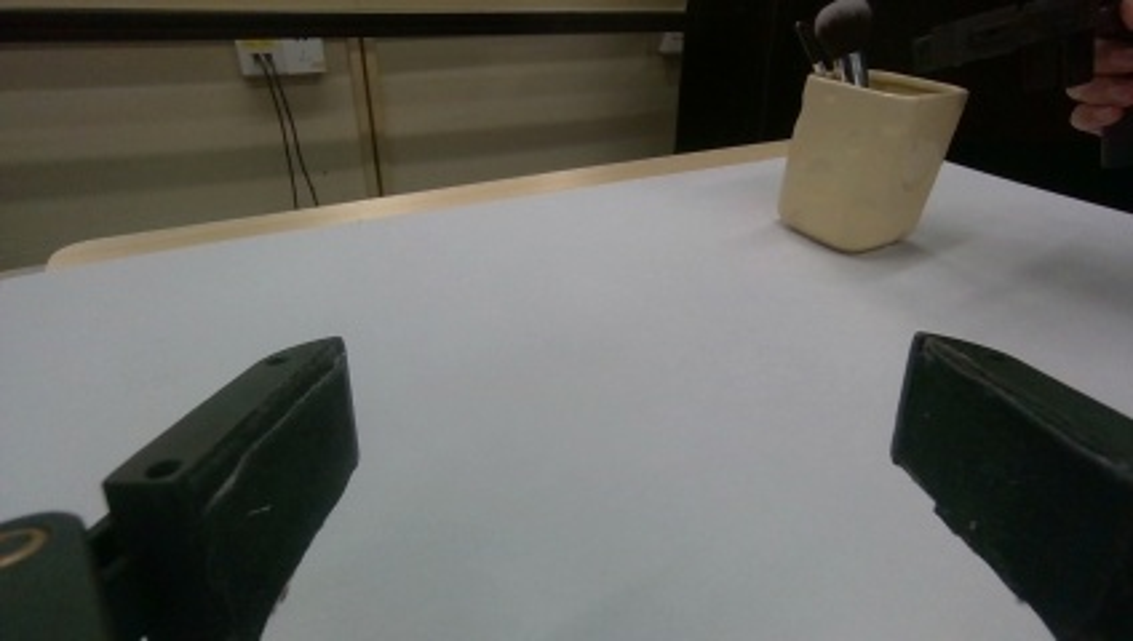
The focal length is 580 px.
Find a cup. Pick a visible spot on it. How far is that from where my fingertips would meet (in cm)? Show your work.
Where the fingertips would meet: pixel (619, 354), depth ≈ 11.2 cm
Cup: pixel (867, 161), depth ≈ 37.0 cm
Ahead = object depth - fingertip depth = 37.0 - 11.2 = 25.8 cm
Right of the fingertips ≈ 18.4 cm
Down from the fingertips ≈ -10.9 cm
Total distance = √(ahead² + right² + down²) = √(25.8² + 18.4² + (-10.9)²) = 33.5 cm
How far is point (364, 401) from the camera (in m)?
0.26
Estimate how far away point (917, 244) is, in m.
0.43
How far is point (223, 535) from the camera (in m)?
0.06
